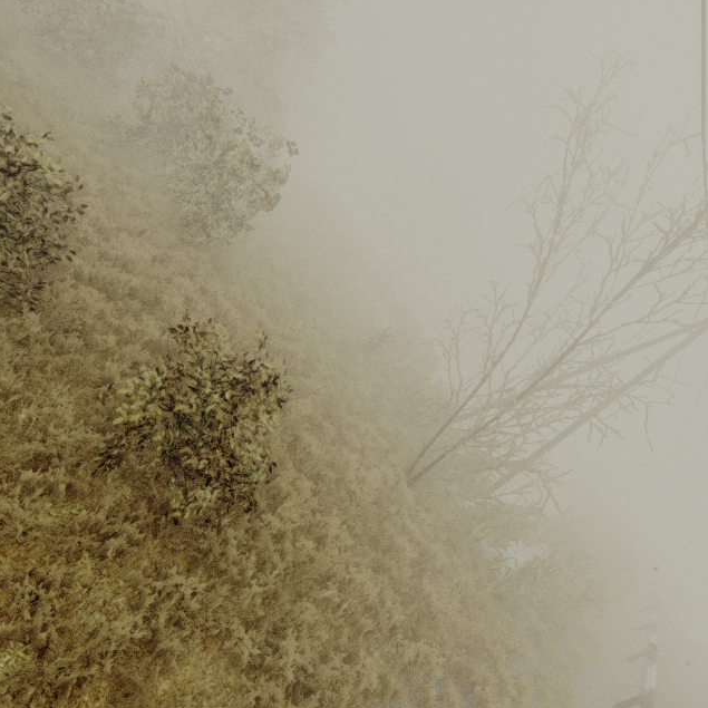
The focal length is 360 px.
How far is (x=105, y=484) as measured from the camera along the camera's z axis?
4.73 metres

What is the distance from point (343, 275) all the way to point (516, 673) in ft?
69.8

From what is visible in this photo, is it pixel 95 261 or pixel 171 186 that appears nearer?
pixel 95 261

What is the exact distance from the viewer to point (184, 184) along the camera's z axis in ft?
32.3

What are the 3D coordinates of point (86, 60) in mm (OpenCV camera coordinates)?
(-9850, -10793, 13101)

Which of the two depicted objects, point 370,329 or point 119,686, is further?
point 370,329

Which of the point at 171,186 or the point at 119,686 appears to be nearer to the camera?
the point at 119,686

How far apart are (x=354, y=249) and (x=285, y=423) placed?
2331cm

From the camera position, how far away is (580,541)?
18205 mm

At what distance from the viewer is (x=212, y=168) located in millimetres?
9845

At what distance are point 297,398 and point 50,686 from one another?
6.89 m

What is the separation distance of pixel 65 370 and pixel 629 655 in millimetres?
22058

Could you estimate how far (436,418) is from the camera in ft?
46.4

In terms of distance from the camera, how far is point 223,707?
4.04 metres

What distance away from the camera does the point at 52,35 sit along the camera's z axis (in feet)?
39.8

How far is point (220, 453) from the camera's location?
13.4 ft

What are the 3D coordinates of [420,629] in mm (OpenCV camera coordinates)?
(1207, 4969, 6447)

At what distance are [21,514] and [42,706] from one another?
156cm

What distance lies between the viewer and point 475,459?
13.5 meters

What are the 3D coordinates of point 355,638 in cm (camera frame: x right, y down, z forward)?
(2, 469, 589)

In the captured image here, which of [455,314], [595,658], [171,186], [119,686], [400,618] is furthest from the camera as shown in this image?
[455,314]

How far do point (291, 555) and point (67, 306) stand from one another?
5306 mm

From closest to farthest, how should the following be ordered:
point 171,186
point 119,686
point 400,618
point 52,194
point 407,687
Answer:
1. point 119,686
2. point 52,194
3. point 407,687
4. point 400,618
5. point 171,186
